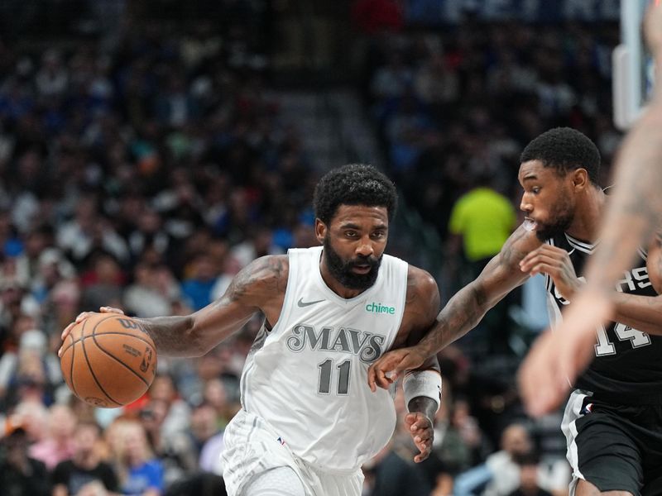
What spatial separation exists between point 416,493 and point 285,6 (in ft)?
77.8

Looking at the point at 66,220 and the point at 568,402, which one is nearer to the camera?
the point at 568,402

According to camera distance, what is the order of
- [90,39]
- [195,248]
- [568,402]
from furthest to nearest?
1. [90,39]
2. [195,248]
3. [568,402]

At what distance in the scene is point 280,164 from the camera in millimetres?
31859

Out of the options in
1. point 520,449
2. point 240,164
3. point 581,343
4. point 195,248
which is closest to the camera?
point 581,343

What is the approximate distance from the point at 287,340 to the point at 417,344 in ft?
2.11

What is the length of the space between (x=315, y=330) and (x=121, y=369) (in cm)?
97

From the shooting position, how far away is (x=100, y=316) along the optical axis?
1084 cm

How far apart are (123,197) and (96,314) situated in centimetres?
1748

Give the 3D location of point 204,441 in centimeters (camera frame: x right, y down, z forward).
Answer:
(-111, 171, 1920)

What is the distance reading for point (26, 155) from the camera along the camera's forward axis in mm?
29031

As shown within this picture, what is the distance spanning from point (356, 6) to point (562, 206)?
2904cm

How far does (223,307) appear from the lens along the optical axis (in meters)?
10.9

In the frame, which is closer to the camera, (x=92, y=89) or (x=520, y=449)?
(x=520, y=449)

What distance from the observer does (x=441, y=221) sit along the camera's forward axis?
3050cm

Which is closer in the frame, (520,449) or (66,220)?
(520,449)

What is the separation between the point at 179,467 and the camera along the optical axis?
19.1 metres

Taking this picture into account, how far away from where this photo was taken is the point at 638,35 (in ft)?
53.2

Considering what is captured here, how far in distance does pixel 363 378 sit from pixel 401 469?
6.93m

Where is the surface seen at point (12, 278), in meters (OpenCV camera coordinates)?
(-3.39, 0.32, 23.25)

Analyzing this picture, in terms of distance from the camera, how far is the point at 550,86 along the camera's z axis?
37.1 m

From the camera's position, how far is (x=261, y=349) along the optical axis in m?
11.0

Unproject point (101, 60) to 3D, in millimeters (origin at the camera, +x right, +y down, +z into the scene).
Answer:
(-3657, -2985, 34719)
